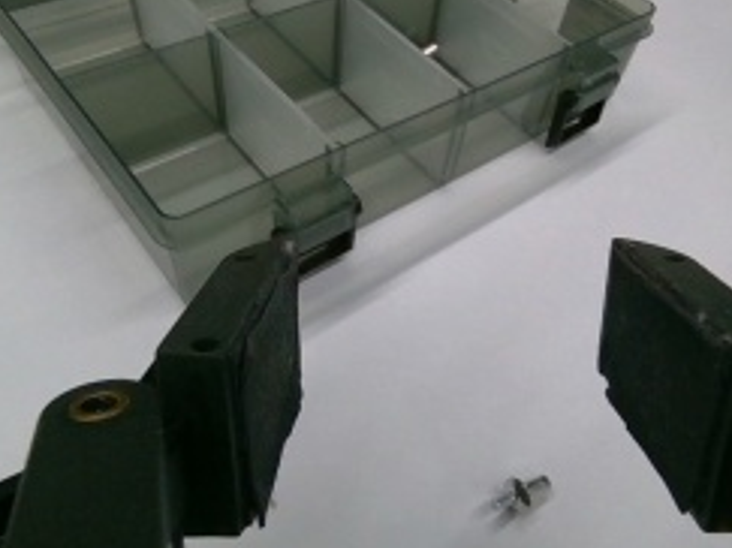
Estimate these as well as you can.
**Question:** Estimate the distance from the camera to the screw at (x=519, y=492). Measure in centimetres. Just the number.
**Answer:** 16.0

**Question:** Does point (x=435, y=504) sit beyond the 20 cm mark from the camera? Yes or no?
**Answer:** no

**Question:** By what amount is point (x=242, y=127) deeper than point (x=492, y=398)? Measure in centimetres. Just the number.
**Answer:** 4.0

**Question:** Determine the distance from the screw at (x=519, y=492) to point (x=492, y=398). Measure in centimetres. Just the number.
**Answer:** 2.9

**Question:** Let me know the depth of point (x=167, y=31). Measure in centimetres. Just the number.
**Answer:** 23.8

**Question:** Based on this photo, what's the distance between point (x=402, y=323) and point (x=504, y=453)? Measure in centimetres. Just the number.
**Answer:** 4.8

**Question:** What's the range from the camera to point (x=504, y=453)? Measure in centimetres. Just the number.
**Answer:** 17.2

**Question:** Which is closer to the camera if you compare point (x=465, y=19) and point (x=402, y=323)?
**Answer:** point (x=402, y=323)

